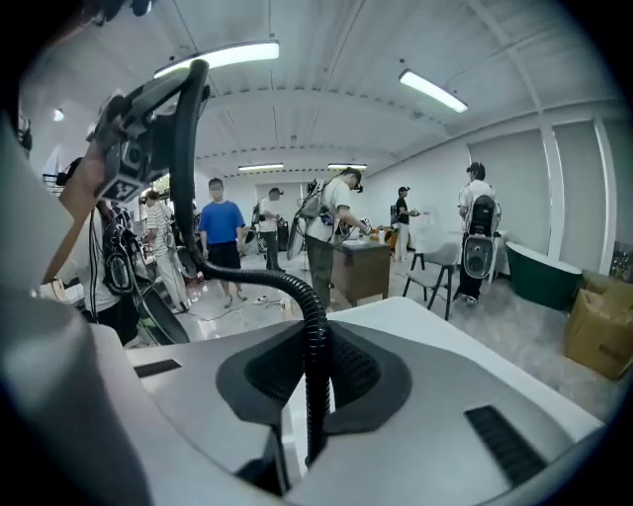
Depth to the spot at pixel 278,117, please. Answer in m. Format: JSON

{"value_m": 2.14}

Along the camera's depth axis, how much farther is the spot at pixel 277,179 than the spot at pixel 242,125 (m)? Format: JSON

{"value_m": 2.70}

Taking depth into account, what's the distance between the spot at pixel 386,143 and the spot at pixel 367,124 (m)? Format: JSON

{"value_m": 1.17}

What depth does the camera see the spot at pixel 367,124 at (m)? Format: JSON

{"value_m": 2.44}

